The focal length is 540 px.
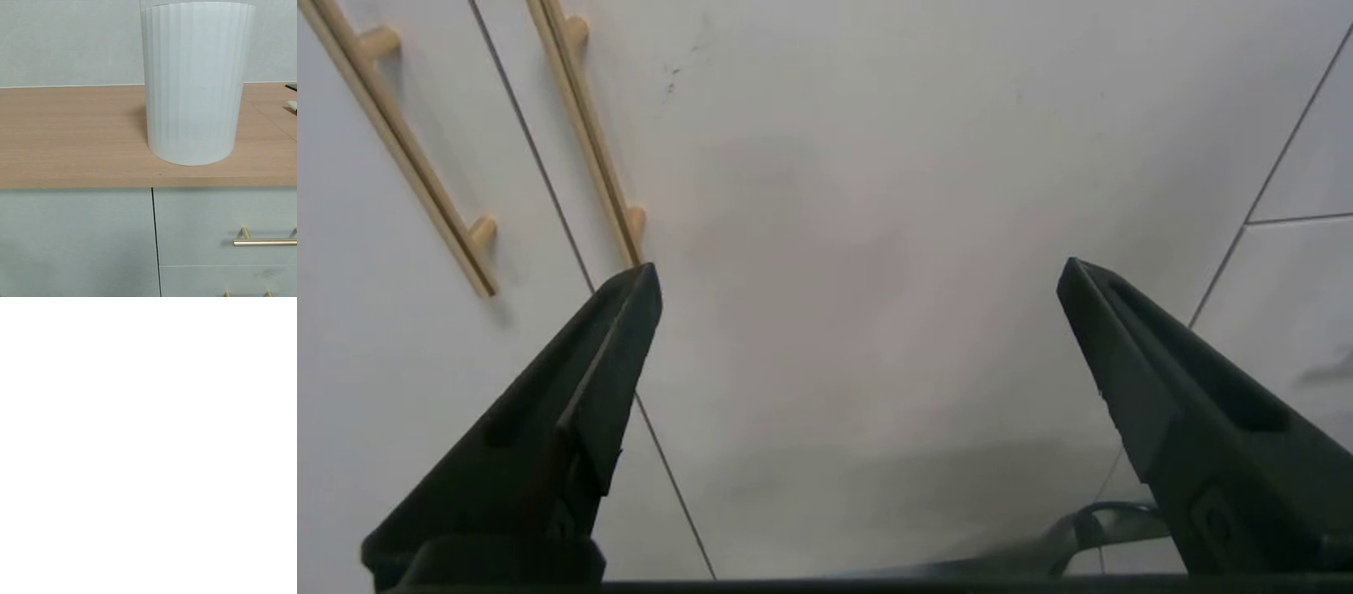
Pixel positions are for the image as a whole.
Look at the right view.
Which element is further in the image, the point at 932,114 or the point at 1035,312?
the point at 1035,312

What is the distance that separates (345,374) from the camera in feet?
0.97

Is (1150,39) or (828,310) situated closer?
(1150,39)

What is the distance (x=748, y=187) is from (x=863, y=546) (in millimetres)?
414

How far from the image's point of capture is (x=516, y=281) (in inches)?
10.69

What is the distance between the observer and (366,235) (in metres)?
0.24

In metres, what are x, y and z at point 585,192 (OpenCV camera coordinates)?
(-0.111, -0.051, 0.244)

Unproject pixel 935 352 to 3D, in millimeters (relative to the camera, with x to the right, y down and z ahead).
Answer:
(71, 32, 345)

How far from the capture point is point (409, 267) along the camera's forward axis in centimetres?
25.8

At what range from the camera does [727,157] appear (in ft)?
0.79

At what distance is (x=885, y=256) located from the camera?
289 millimetres

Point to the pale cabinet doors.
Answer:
[842,182]

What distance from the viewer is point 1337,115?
0.27 metres

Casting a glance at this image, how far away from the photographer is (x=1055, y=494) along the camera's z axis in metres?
0.50

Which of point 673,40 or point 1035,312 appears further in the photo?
point 1035,312

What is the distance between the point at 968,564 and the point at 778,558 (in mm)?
226

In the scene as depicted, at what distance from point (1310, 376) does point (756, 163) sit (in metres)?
0.47
